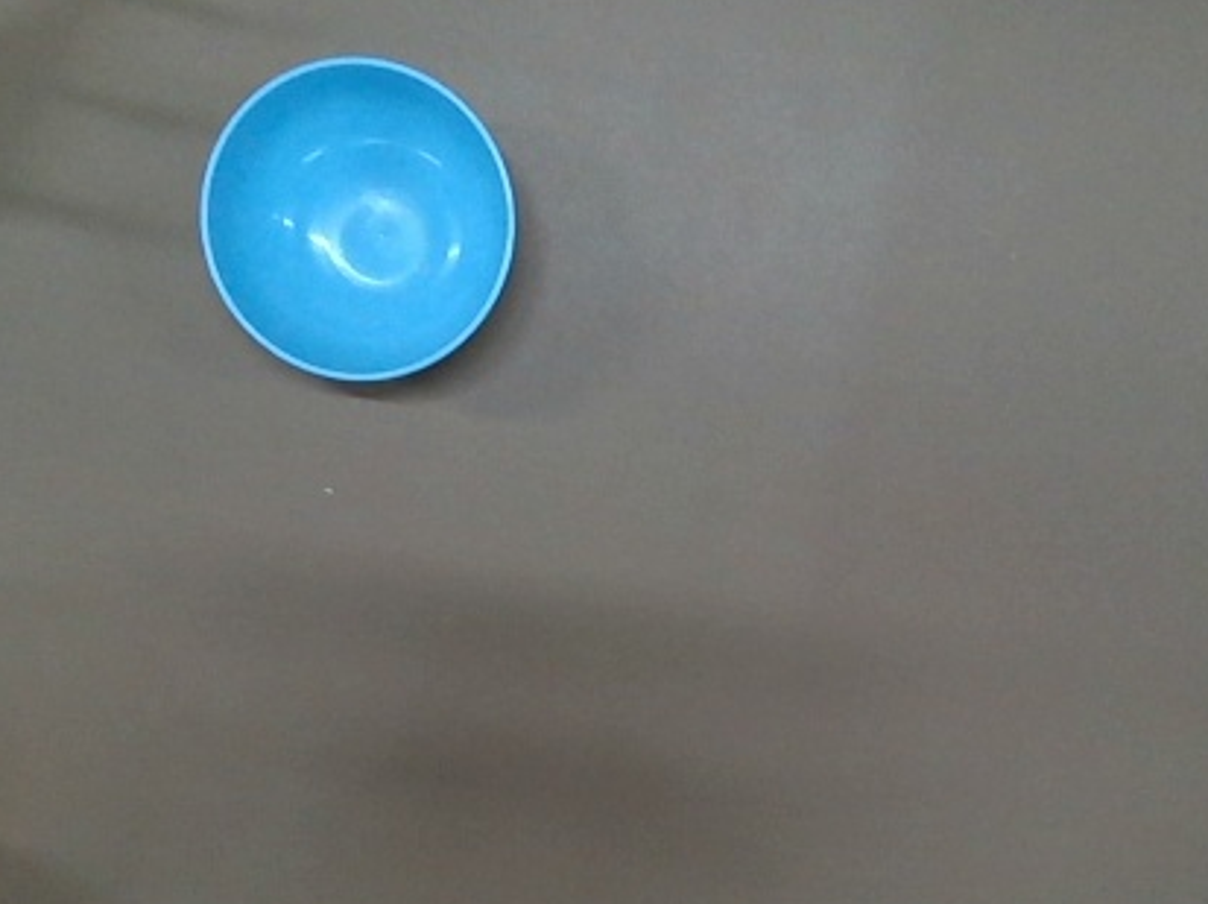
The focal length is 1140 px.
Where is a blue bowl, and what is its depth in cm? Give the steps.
Position in the image: (355, 215)
Endpoints: (358, 59), (358, 378)
Size in the image = 378 - 59 = 319 px
Actual size ~ 13.5 cm
Distance from the camera = focal length * actual size / size in the image = 1140 * 13.5 / 319 = 48.2 cm
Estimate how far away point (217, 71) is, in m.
0.520
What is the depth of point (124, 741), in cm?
56.8
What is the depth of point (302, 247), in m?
0.513
